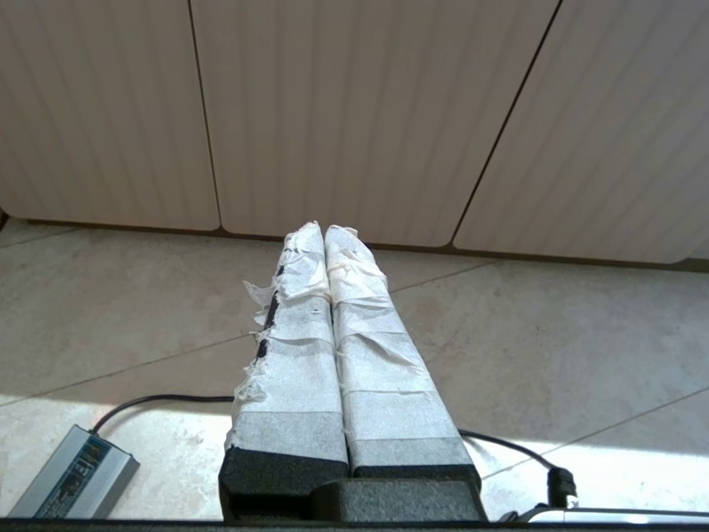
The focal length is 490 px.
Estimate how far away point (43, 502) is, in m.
0.628
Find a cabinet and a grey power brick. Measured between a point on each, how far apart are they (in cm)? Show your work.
Cabinet: pixel (341, 111), depth ~ 67.2 cm
Grey power brick: pixel (75, 476), depth ~ 64.8 cm
Gap in the image plane ~ 61.4 cm
Depth gap = 67.2 - 64.8 = 2.4 cm
Straight-line distance = sqrt(gap in the image plane**2 + depth gap**2) = sqrt(61.4**2 + 2.4**2) = 61.4 cm
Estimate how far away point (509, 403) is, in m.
0.775
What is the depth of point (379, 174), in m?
0.764
